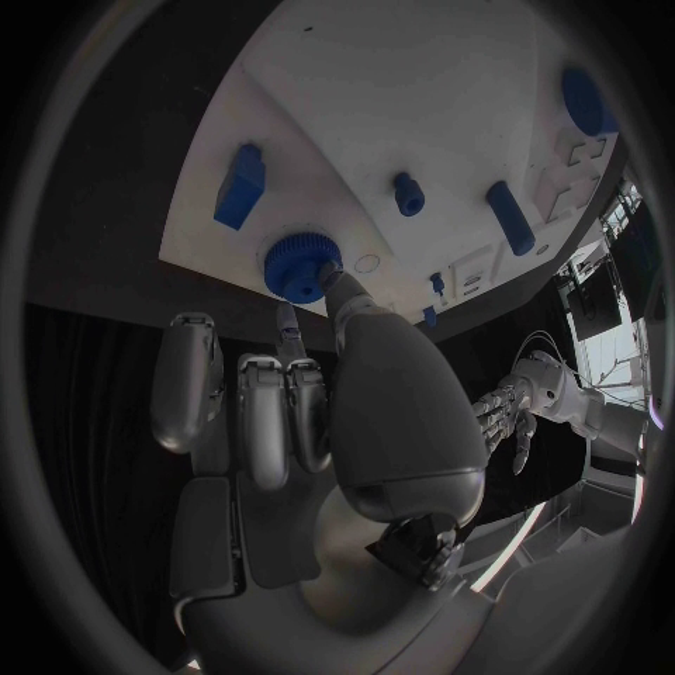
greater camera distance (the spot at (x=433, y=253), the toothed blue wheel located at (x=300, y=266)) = spot at (x=433, y=253)
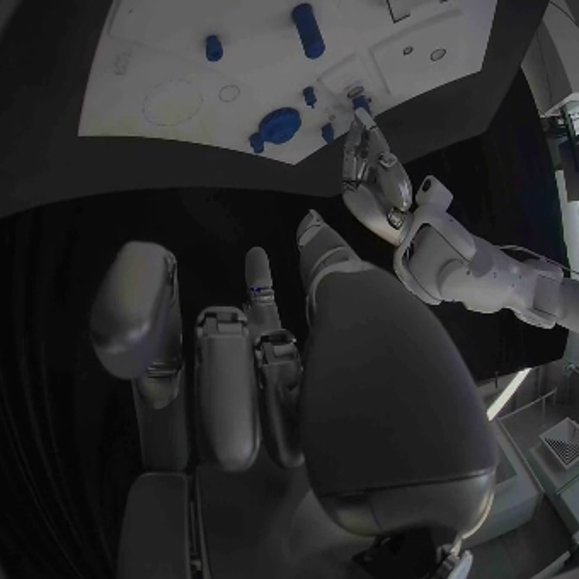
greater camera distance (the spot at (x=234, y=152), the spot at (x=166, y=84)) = spot at (x=234, y=152)
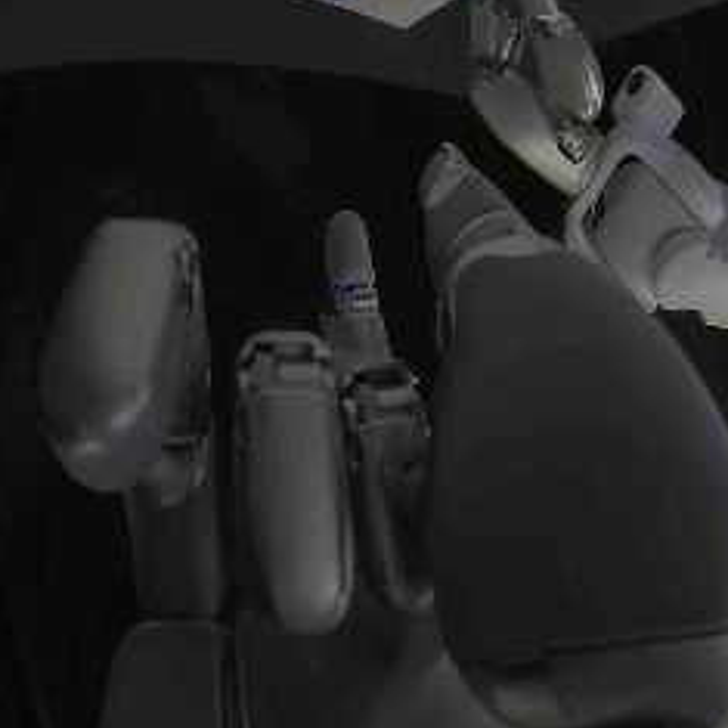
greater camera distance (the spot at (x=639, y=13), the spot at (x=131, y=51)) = spot at (x=639, y=13)
